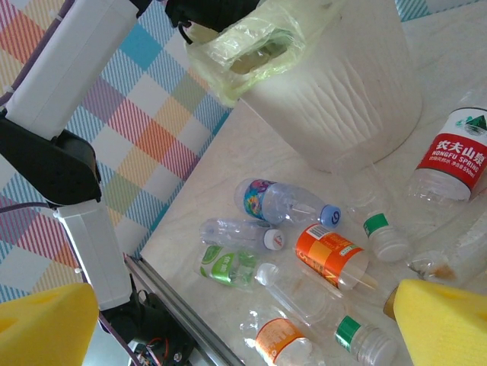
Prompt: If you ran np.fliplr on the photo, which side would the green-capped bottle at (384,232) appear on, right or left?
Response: left

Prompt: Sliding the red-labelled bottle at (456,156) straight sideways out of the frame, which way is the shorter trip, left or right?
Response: right

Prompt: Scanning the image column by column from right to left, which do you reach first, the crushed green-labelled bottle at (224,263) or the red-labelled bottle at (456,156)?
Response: the red-labelled bottle

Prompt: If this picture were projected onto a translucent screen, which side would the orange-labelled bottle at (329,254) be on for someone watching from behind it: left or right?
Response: left

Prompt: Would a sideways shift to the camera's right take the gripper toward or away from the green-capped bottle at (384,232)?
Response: toward

